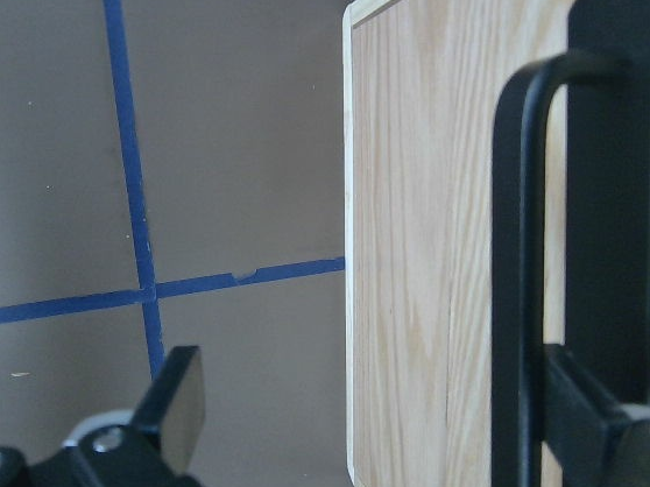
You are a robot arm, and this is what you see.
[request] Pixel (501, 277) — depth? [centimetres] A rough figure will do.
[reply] Around 14 centimetres.
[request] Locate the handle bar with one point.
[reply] (514, 245)
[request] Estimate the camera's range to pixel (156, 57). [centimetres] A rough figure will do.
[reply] Around 32 centimetres.
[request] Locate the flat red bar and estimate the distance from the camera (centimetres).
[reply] No flat red bar visible.
